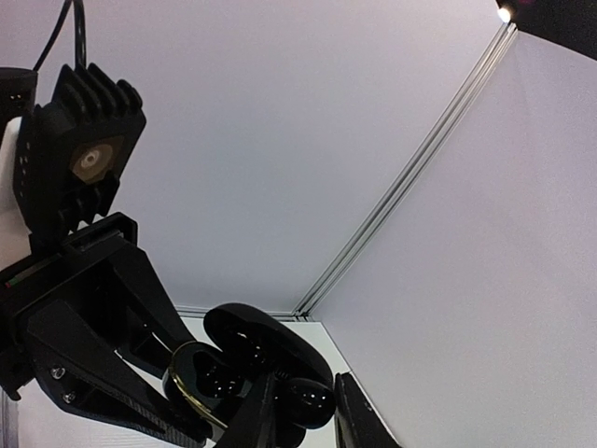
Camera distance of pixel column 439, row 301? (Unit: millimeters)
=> 615 mm
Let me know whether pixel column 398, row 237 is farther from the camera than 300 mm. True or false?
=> True
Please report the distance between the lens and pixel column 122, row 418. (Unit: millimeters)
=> 99 mm
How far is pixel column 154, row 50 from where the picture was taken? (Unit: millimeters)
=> 347 mm
